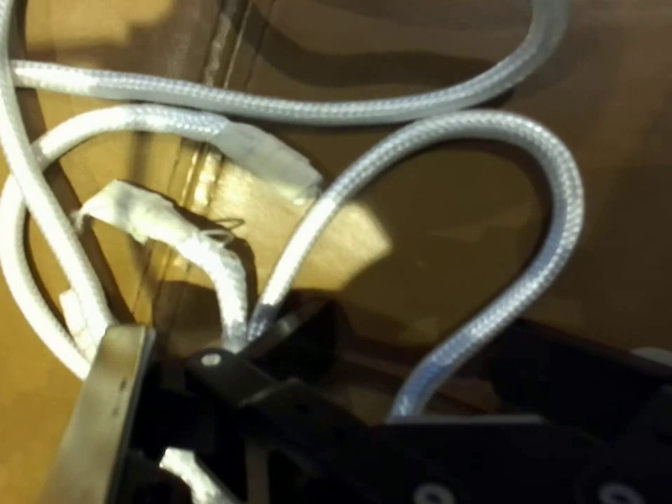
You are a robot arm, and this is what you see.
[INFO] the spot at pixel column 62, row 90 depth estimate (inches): 5.3
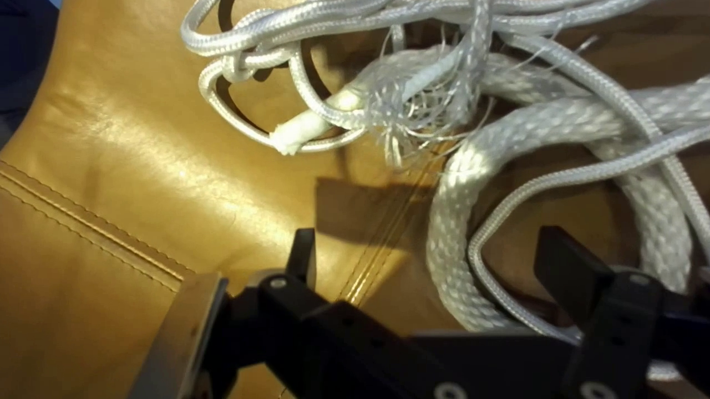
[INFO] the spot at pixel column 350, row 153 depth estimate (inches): 7.8
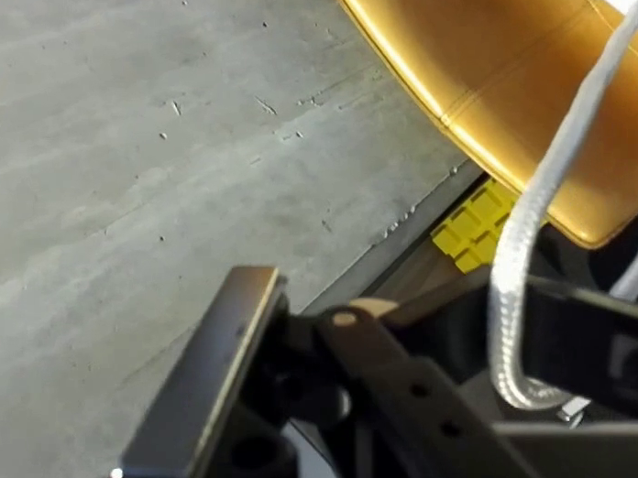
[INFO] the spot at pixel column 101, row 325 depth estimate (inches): 18.9
